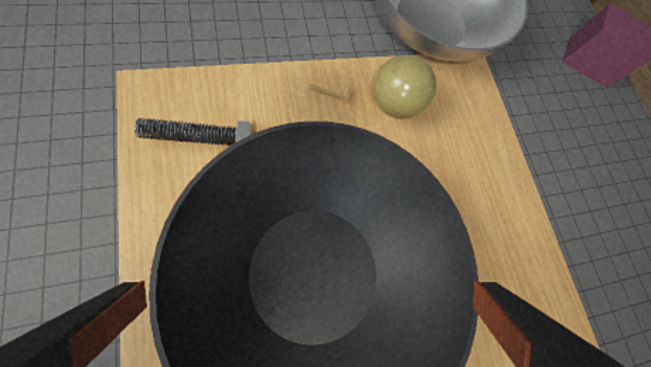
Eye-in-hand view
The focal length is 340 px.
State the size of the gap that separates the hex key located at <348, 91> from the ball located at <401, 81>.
0.025 m.
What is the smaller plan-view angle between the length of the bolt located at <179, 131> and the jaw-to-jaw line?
1 degree.
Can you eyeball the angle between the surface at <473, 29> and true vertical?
59 degrees.
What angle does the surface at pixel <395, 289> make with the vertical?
46 degrees.
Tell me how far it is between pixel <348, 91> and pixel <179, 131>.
0.181 m.
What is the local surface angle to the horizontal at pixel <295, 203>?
42 degrees.
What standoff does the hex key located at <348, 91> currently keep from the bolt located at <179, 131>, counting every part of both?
0.079 m.
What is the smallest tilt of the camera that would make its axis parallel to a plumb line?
20 degrees.
